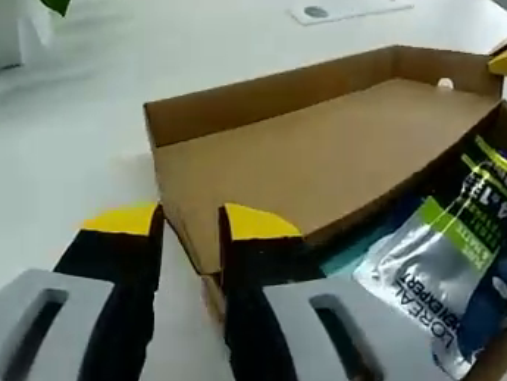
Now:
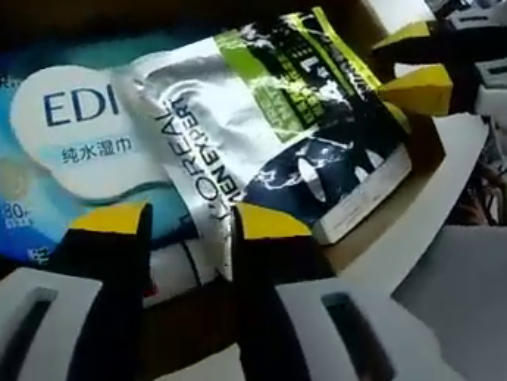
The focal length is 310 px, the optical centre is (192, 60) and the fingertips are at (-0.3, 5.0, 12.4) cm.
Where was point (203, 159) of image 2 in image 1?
[432, 310]
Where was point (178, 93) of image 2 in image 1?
[404, 269]
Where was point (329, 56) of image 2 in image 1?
[497, 179]
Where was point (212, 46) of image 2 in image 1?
[418, 220]
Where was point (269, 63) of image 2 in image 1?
[460, 214]
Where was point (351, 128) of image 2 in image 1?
out of view
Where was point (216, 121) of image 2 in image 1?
[435, 279]
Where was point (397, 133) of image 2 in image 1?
out of view
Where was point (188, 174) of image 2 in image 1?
[424, 325]
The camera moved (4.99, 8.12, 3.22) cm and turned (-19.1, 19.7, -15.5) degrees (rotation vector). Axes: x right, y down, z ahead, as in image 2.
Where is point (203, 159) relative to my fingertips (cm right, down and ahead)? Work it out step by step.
Match in image 1: (432, 310)
Lens distortion: too large to triangulate
Estimated depth ≈ 13.7 cm
Right of the camera = (x − centre x) × depth / focal length = (203 − 192) × 13.7 / 310 = 0.5 cm
Down from the camera = (y − centre y) × depth / focal length = (159 − 60) × 13.7 / 310 = 4.4 cm
From the fingertips = (right, down, depth) − fingertips = (0.5, 4.4, 13.7) − (-0.3, 5.0, 12.4) = (0.8, -0.6, 1.3) cm
Between the fingers? maybe
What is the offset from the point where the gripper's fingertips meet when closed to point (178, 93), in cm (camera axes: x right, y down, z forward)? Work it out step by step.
Match in image 1: (404, 269)
Lens distortion: too large to triangulate
Estimated depth ≈ 15.8 cm
Right of the camera = (x − centre x) × depth / focal length = (178 − 192) × 15.8 / 310 = -0.7 cm
Down from the camera = (y − centre y) × depth / focal length = (93 − 60) × 15.8 / 310 = 1.7 cm
From the fingertips = (right, down, depth) − fingertips = (-0.7, 1.7, 15.8) − (-0.3, 5.0, 12.4) = (-0.4, -3.3, 3.4) cm
Between the fingers? no
